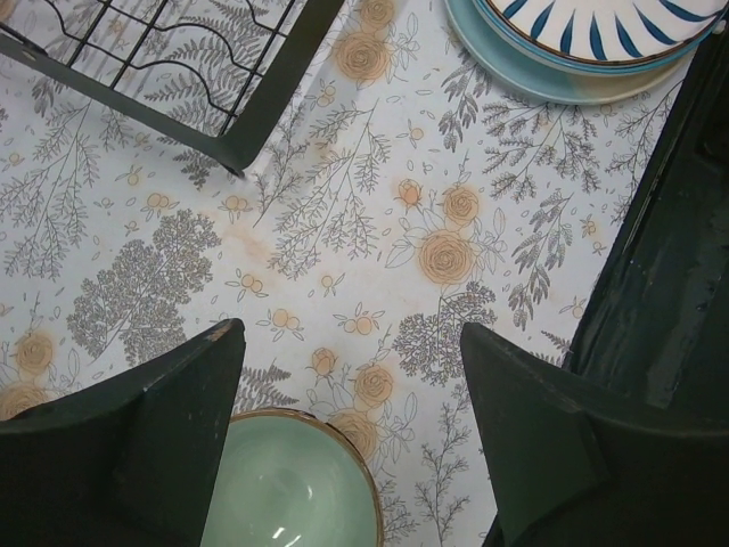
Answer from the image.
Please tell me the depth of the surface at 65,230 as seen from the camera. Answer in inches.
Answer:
13.2in
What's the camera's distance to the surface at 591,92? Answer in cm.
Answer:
32.8cm
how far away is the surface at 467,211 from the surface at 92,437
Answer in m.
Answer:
0.303m
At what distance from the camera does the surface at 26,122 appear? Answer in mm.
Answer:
347mm
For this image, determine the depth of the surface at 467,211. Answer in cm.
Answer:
33.4cm
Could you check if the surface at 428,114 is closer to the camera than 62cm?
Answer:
yes
